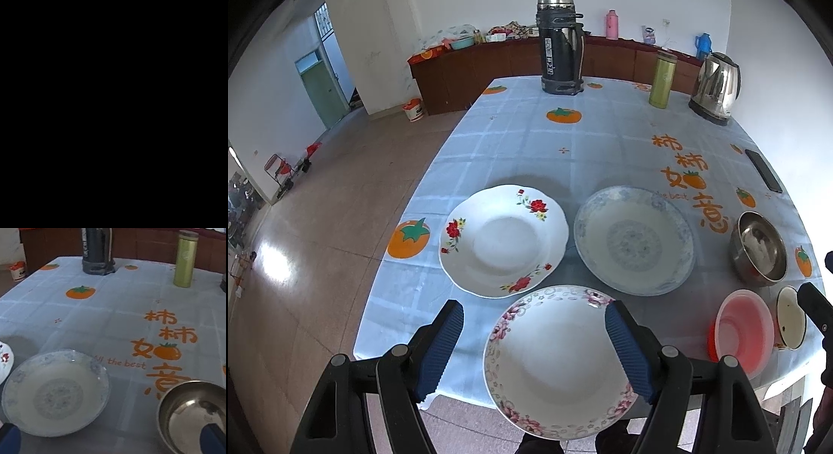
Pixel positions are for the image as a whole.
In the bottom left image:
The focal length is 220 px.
camera proximity the dark wooden sideboard @ (144, 240) vs the surface at (134, 426) ... the surface at (134, 426)
est. distance the dark wooden sideboard @ (144, 240) to the surface at (220, 342) ... 6.8 feet
Euclidean distance the surface at (219, 242) to the surface at (125, 423) ... 7.4 feet
z offset the surface at (126, 232) from the surface at (219, 242) ... 1.0 feet
